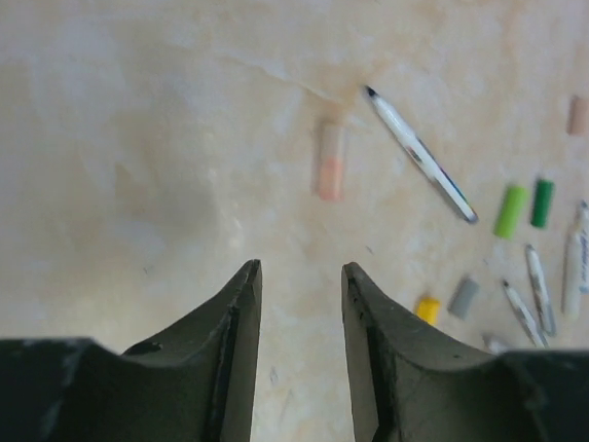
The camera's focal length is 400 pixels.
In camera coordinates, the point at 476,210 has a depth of 0.29 m.
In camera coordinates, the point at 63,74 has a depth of 0.14 m.
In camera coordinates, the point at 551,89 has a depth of 0.31 m.
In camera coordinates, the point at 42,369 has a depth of 0.03 m.
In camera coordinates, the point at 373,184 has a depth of 0.23 m.
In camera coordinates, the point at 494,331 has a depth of 0.35 m.
